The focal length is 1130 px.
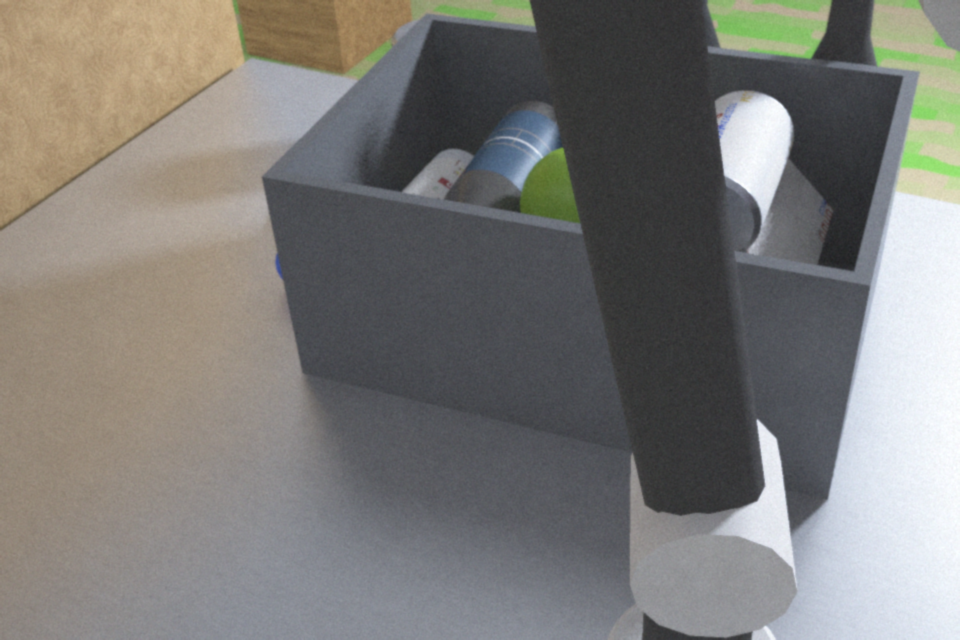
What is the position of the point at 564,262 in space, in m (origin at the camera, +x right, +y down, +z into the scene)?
(0.051, -0.035, 0.681)

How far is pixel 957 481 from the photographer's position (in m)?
0.722

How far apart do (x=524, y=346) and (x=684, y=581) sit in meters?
0.268

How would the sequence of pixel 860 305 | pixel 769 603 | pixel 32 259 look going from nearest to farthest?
pixel 769 603
pixel 860 305
pixel 32 259

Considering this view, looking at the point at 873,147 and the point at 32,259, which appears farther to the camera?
the point at 32,259

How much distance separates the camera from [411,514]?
2.384ft

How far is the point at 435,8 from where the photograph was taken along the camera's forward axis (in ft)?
9.413

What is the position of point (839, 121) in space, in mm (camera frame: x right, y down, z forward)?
(262, -145, 828)

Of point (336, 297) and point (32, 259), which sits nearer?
point (336, 297)

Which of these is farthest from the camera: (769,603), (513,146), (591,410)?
(513,146)

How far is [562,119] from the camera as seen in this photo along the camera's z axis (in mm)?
386

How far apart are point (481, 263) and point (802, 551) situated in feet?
0.860

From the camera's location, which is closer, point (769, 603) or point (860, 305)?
point (769, 603)

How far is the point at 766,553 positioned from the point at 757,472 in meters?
0.034

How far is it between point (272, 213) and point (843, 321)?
1.204 ft

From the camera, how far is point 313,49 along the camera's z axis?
260.7cm

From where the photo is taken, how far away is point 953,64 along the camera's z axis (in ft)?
8.134

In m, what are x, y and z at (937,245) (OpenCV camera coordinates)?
(0.370, -0.060, 0.918)

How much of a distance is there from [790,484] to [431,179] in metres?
0.334

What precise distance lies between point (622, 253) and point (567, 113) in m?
0.056

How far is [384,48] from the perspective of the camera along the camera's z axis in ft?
8.876

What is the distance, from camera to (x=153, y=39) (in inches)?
45.33

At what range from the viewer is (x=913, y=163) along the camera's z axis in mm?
2178
